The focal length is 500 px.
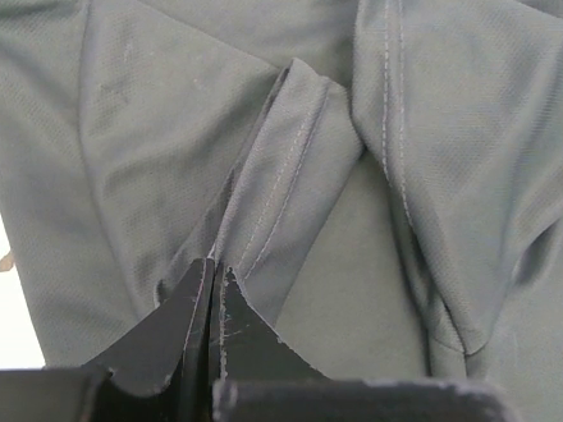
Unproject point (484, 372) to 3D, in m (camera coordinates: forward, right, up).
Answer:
(0.206, 0.080, -0.064)

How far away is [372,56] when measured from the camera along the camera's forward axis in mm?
182

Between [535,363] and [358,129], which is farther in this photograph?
[535,363]

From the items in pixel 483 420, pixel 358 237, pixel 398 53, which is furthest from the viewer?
pixel 358 237

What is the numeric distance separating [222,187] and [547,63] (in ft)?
0.42

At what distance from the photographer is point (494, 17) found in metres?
0.18

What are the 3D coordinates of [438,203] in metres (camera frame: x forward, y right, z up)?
(0.183, 0.056, 0.003)

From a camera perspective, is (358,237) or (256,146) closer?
(256,146)

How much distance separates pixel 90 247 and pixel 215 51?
0.09m

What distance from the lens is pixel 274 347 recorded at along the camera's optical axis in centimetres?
8.6

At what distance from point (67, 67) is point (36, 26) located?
20mm

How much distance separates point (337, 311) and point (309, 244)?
31 mm

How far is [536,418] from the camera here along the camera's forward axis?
21.4 cm

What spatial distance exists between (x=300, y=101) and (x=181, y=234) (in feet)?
0.22

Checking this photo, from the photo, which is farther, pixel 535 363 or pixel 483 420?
pixel 535 363

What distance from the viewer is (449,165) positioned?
0.18m

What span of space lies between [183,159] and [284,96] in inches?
1.78

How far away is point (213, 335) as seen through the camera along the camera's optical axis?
0.299 feet

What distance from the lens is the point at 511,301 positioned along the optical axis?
0.21m

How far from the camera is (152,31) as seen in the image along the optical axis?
0.19 metres

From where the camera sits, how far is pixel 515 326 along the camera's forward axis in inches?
8.37

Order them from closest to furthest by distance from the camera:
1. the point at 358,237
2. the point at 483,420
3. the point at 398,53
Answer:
1. the point at 483,420
2. the point at 398,53
3. the point at 358,237

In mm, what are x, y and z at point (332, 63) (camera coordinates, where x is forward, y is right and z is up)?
(201, 20, 60)
